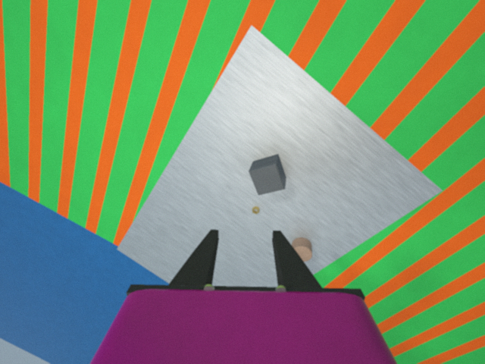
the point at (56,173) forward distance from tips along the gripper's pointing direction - 21 cm
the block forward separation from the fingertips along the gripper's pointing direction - 11 cm
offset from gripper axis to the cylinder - right by 8 cm, then down by 11 cm
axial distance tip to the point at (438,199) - 11 cm
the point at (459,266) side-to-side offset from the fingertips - right by 28 cm
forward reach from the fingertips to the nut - 15 cm
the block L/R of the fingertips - right
